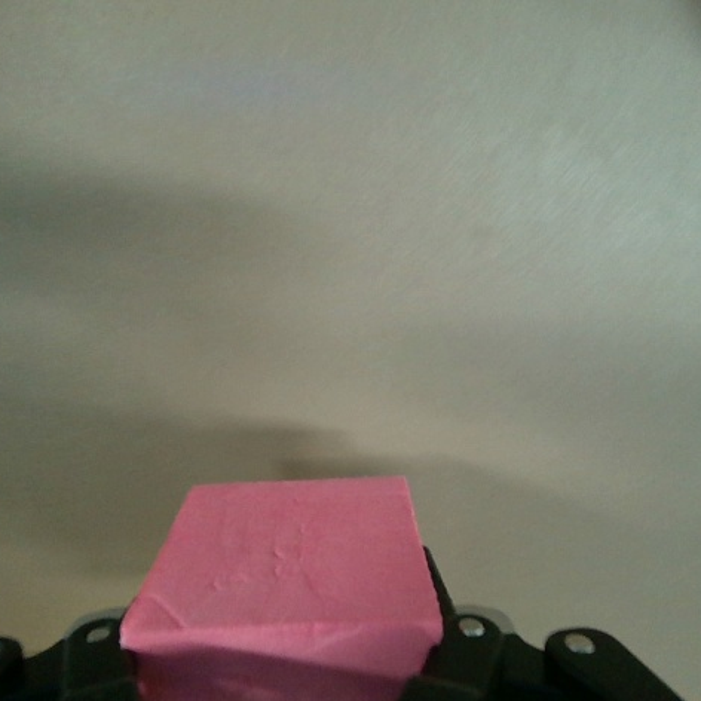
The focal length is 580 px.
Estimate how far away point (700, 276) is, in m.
0.191
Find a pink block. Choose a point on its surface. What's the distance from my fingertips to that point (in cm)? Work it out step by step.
Where the fingertips would meet: at (299, 568), depth ~ 16.4 cm
Pink block: at (285, 600), depth ~ 10.8 cm
Forward = object depth - fingertip depth = 10.8 - 16.4 = -5.6 cm
Right of the fingertips ~ 0.1 cm
Down from the fingertips ~ -1.4 cm
Straight-line distance = sqrt(forward**2 + right**2 + down**2) = sqrt((-5.6)**2 + 0.1**2 + (-1.4)**2) = 5.8 cm
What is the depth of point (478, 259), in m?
0.189
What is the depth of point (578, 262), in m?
0.189
